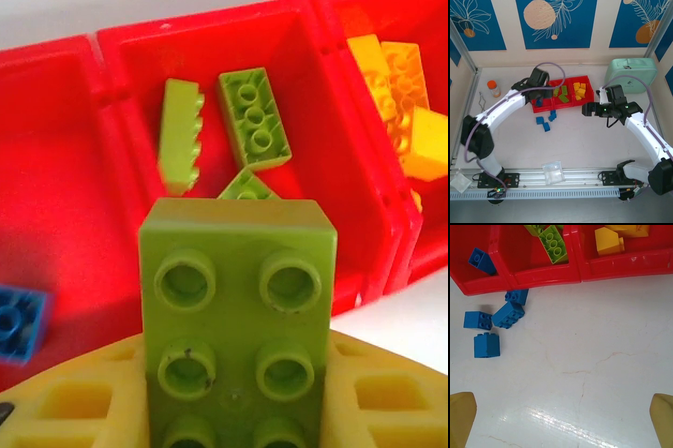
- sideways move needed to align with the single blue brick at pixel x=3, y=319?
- Left by 11.1 centimeters
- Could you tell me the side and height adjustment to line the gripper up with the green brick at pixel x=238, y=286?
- Right by 0.0 centimeters / up by 2.9 centimeters
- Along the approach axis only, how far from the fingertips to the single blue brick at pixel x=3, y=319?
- Around 8.6 centimeters
